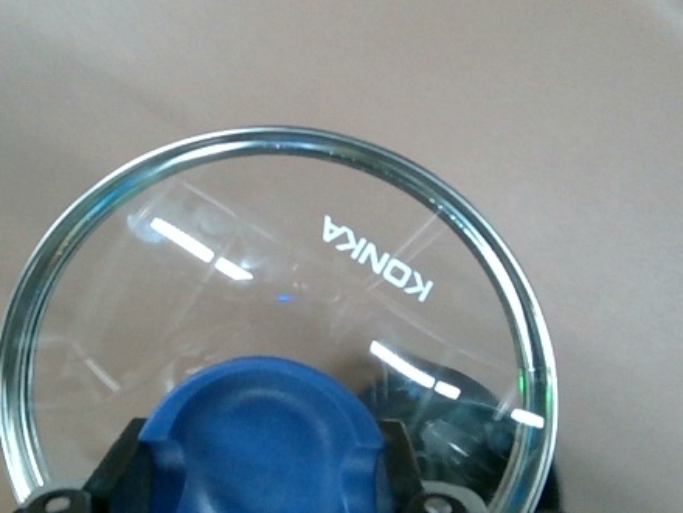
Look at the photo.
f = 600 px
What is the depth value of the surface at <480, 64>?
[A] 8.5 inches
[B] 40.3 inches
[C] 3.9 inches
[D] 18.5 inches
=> [D] 18.5 inches
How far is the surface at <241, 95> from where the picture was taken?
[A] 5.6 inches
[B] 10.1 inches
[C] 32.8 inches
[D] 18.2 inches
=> [D] 18.2 inches
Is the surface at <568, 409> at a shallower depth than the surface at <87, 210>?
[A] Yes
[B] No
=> [B] No
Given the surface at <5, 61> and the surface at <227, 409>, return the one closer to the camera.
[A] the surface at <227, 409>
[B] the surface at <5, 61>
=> [A] the surface at <227, 409>
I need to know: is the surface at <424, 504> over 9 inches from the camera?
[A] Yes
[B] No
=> [B] No
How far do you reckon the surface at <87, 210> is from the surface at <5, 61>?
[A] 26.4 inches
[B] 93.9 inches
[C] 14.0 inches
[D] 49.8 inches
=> [C] 14.0 inches
